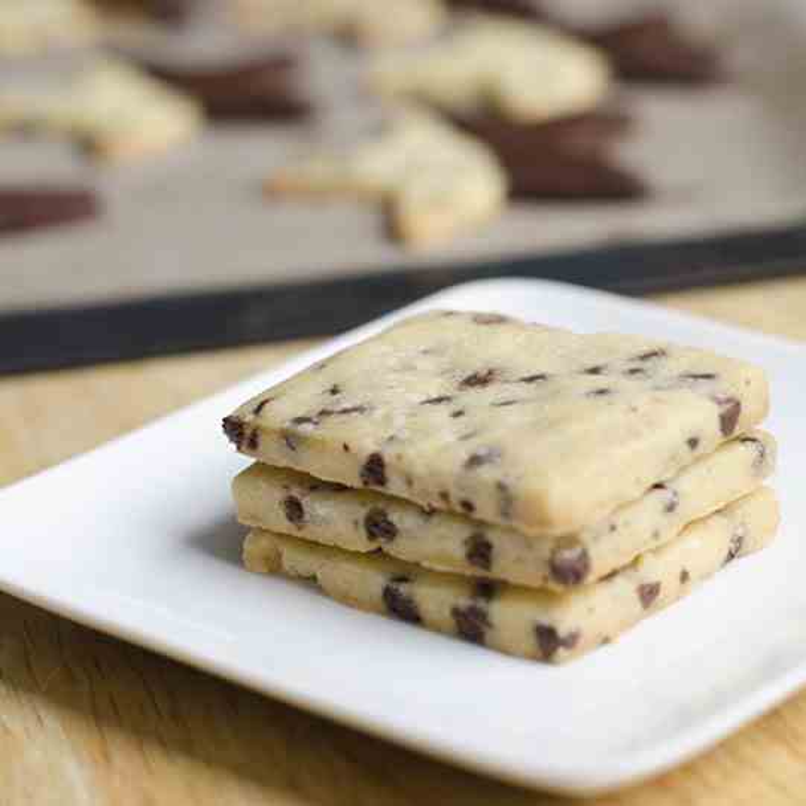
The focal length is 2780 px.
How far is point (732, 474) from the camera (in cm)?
39.2
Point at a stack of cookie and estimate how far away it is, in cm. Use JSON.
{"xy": [505, 477], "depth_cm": 36.3}
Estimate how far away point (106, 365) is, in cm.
54.6
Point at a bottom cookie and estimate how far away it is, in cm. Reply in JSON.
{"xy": [516, 604], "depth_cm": 37.0}
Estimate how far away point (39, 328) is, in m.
0.570
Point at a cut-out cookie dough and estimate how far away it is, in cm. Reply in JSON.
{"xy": [408, 178], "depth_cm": 74.6}
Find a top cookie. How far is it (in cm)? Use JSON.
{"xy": [505, 419], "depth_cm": 38.0}
